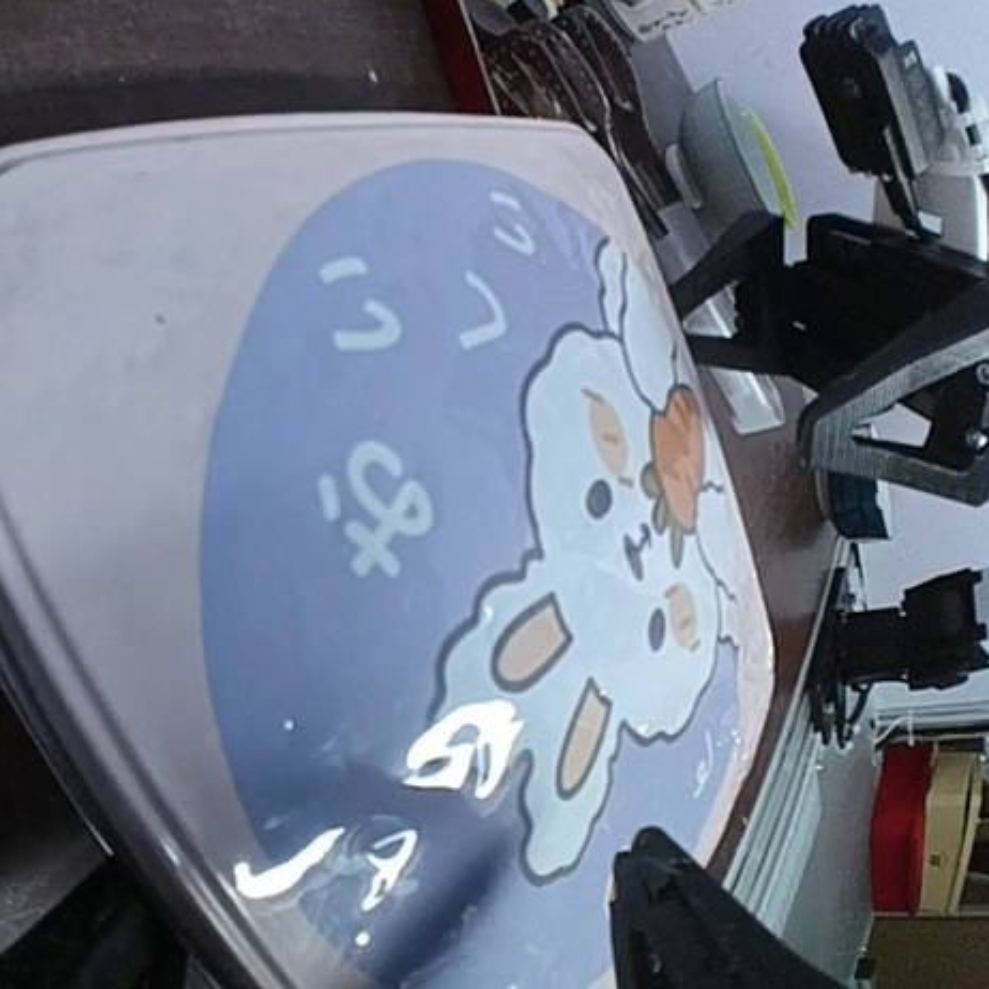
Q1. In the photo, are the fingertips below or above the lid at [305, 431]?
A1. Below

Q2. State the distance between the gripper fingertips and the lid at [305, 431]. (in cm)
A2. Approx. 6.2 centimeters

